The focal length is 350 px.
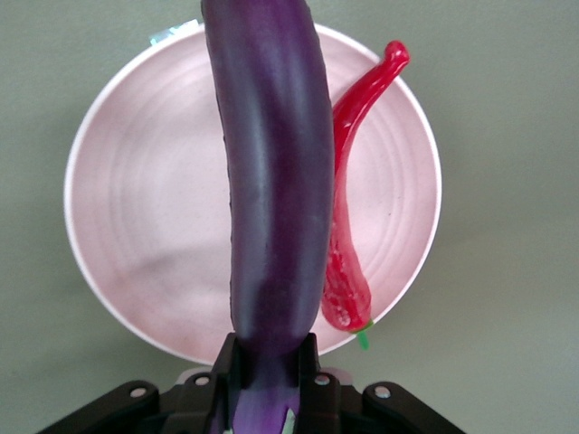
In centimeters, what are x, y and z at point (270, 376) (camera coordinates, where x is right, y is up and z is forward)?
(-0.8, -6.2, 13.8)

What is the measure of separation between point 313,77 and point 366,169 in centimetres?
11.0

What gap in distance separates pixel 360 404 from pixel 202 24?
0.538ft

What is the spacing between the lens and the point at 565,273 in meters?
0.28

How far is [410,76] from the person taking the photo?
0.20 m

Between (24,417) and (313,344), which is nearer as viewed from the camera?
(313,344)

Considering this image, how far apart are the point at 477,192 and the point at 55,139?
0.829 feet

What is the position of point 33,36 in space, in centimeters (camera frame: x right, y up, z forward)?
(-11.8, 8.4, 15.9)

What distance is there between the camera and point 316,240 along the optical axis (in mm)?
121

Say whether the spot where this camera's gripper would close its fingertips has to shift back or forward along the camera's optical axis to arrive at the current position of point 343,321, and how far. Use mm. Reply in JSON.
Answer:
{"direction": "forward", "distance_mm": 48}

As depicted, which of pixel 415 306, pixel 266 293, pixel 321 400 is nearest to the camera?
pixel 321 400

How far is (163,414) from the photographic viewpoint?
106 mm

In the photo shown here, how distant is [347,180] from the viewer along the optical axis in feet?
0.69

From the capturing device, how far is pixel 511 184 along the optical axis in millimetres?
238

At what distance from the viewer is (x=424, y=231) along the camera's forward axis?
211mm

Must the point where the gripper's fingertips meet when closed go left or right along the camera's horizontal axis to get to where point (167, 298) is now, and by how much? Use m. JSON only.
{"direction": "left", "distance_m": 0.064}

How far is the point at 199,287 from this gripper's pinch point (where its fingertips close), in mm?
73

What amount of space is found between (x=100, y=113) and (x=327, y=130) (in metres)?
0.11

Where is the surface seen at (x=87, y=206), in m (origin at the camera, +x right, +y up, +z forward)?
(-0.101, 0.007, 0.171)

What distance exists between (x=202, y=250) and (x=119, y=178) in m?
0.06

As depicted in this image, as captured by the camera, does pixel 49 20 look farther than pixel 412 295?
No

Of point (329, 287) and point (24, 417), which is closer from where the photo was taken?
point (329, 287)

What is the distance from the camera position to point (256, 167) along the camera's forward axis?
11.0 cm

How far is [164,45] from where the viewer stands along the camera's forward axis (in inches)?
6.05

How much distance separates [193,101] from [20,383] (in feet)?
0.69

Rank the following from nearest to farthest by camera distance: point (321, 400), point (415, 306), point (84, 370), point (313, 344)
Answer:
point (321, 400)
point (313, 344)
point (84, 370)
point (415, 306)

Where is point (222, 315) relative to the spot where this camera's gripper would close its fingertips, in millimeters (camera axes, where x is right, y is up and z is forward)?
(-35, 2, 60)
